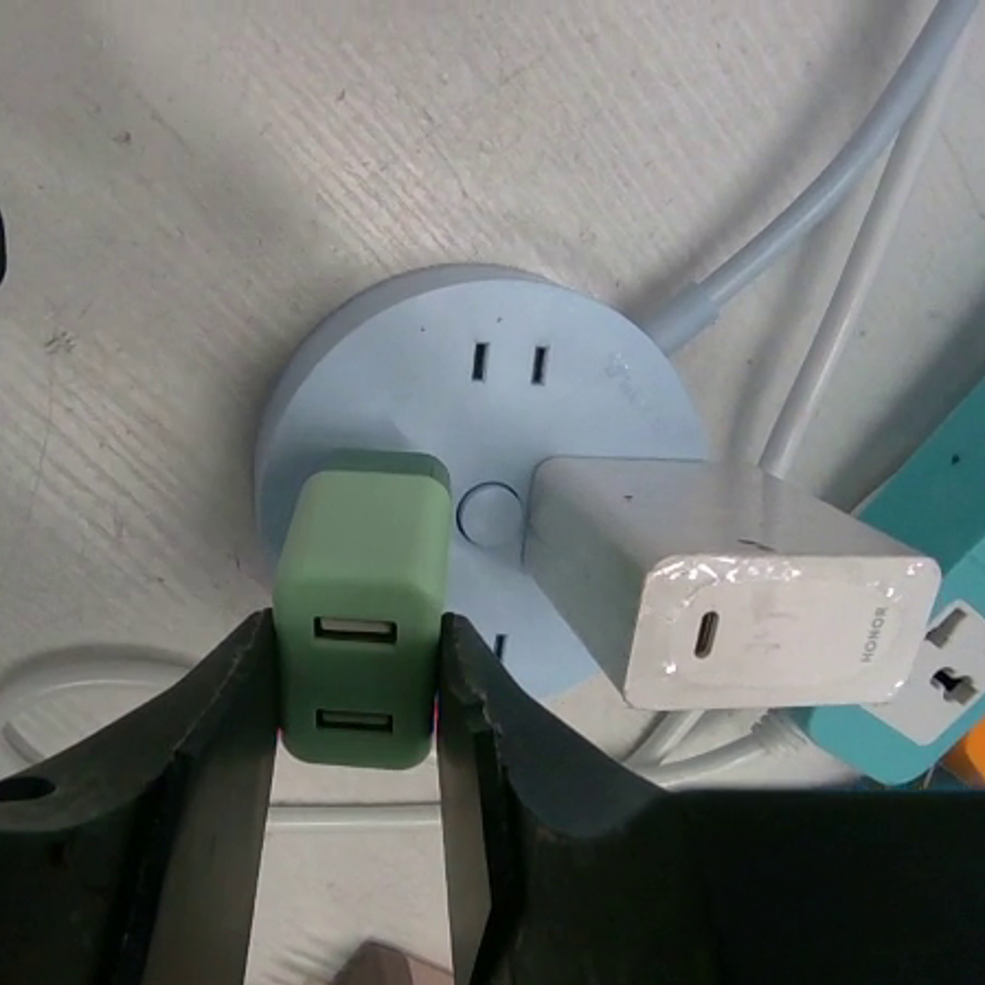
To widen the gap between the white adapter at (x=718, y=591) and the green plug by moving only the green plug, should it be shoved right or left in the image?

left

Should a person facing the camera turn right to look at the white adapter?

no

